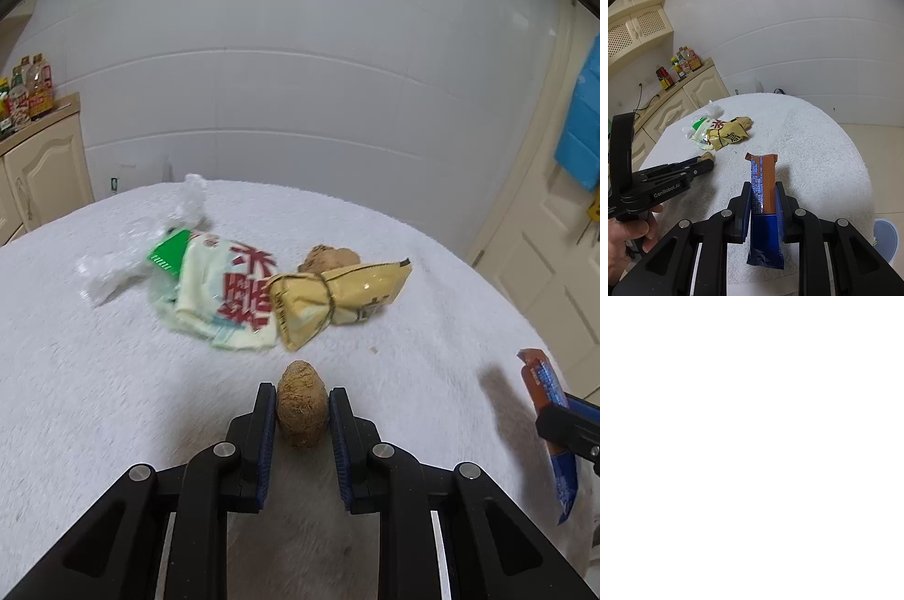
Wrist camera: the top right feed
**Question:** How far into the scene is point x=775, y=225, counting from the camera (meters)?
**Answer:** 0.094

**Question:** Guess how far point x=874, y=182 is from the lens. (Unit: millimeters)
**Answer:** 638

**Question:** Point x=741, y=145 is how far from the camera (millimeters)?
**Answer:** 221

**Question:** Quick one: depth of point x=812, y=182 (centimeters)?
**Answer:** 13.8

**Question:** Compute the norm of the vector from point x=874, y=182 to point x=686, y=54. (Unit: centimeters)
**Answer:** 175.3

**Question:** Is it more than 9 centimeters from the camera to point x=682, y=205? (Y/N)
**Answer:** Y

